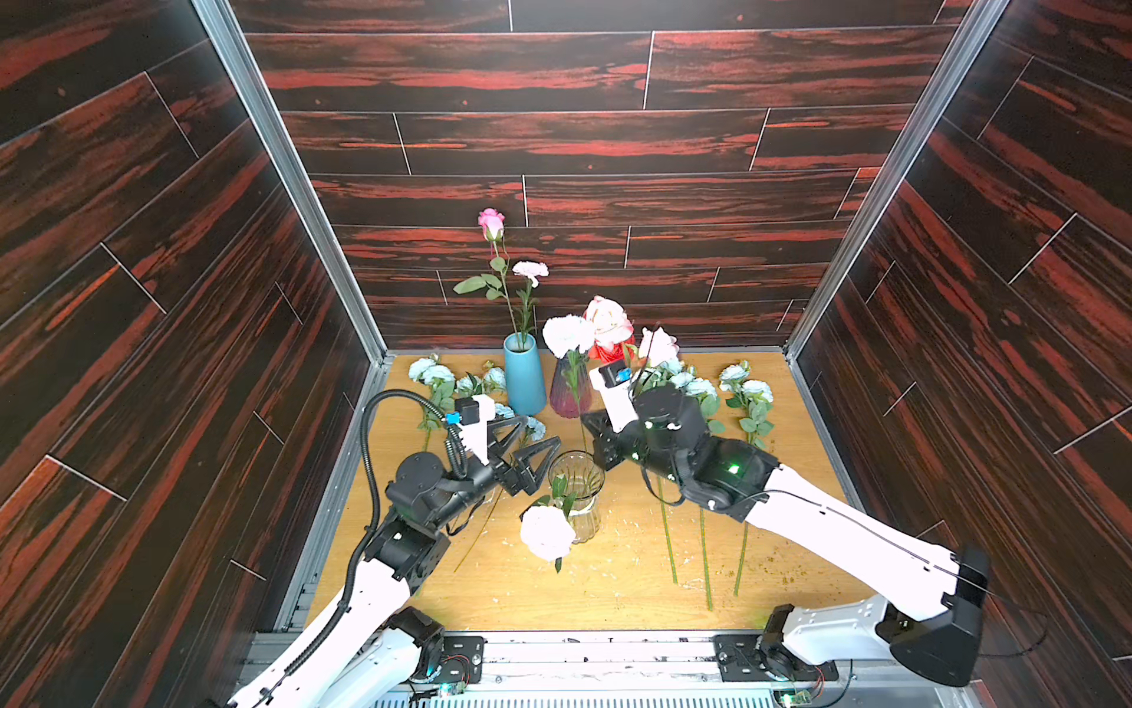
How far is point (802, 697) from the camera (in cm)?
69.7
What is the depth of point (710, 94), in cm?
74.9
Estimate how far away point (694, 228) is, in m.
0.953
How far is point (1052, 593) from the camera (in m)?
0.595
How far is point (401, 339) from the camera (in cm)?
123.8
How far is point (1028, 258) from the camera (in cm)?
61.5
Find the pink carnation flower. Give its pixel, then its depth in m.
(534, 269), 0.892 m
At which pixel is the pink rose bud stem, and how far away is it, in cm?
(492, 220), 86.0 cm
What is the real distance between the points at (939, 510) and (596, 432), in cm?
67.4
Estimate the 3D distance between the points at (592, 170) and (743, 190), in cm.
31.9
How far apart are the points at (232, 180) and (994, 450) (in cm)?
130.3
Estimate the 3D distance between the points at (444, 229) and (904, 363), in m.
0.984
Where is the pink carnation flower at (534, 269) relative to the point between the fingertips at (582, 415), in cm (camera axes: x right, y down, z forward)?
-9.1, -28.9, 20.8
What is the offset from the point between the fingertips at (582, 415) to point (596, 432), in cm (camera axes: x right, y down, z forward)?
1.4, 1.8, -10.6
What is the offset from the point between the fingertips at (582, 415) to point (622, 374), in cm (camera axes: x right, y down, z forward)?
4.6, -5.8, -12.3
